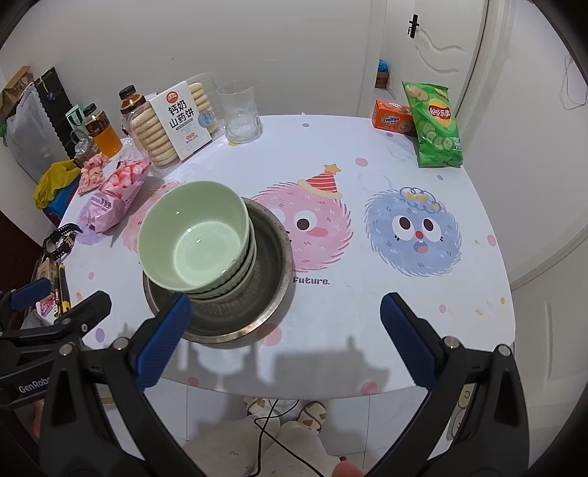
Operator: Compare the spot at (x=366, y=314) with the spot at (x=341, y=144): which one is closer to the camera?
Robot: the spot at (x=366, y=314)
Operator: Compare the spot at (x=139, y=75) with the spot at (x=204, y=139): which one is closer to the camera?
Robot: the spot at (x=204, y=139)
Operator: Compare the spot at (x=151, y=235) with the spot at (x=299, y=237): which one is closer to the camera?
Robot: the spot at (x=151, y=235)
Operator: Work out how far the spot at (x=199, y=79) is from the spot at (x=151, y=235). I need it in centimeters.
Robot: 36.0 cm
